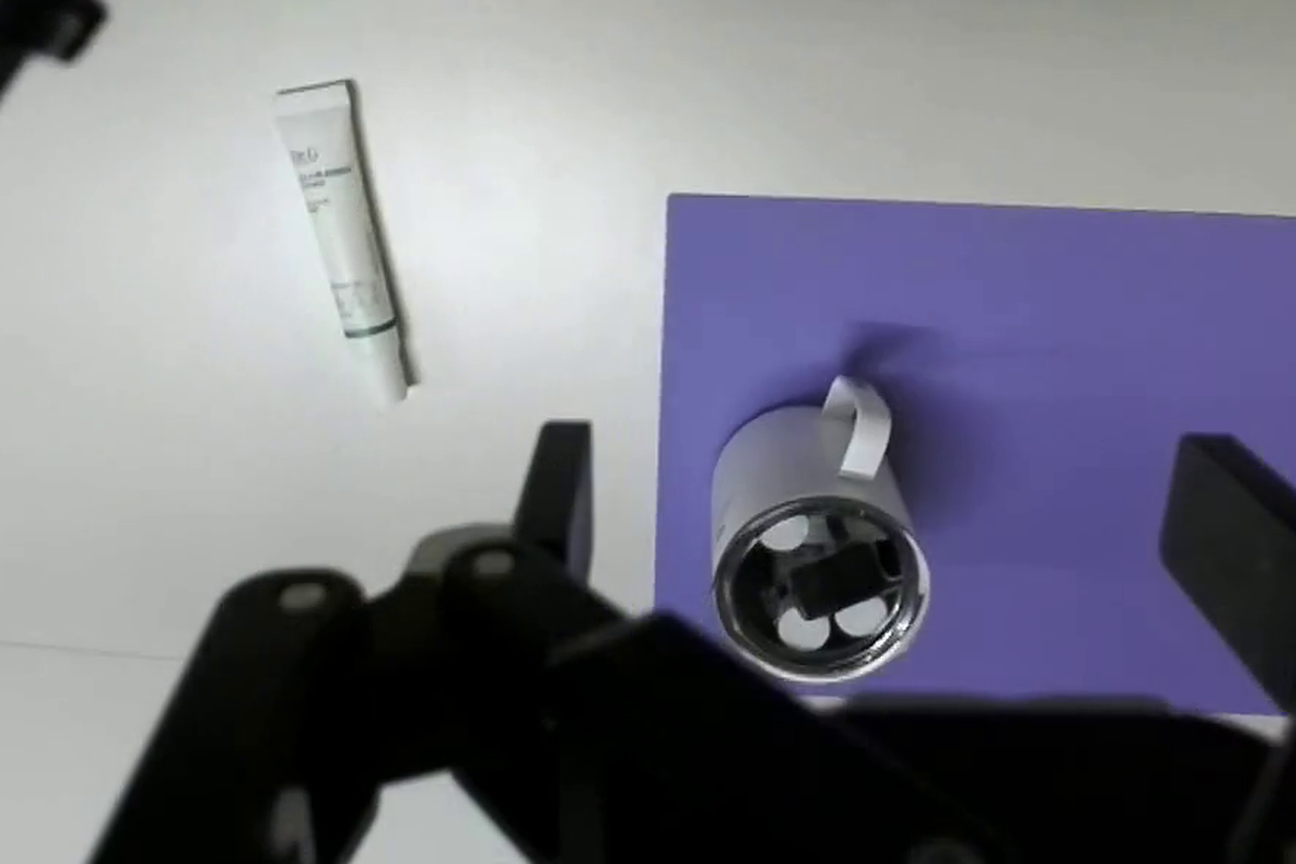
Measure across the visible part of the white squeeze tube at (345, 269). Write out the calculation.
Real size ≈ 12.4 cm
Edge pixels: (309, 87), (366, 368)
Size in pixels = √((366 − 309)² + (368 − 87)²) = 287 px
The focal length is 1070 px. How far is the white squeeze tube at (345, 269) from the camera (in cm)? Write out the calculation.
Depth = focal length × real size / size in pixels = 1070 × 12.4 / 287 = 46.2 cm
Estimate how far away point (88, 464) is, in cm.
52.1
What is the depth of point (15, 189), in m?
0.478
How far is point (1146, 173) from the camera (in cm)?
46.8
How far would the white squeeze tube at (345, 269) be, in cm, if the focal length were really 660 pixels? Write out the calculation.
Depth = focal length × real size / size in pixels = 660 × 12.4 / 287 = 28.5 cm
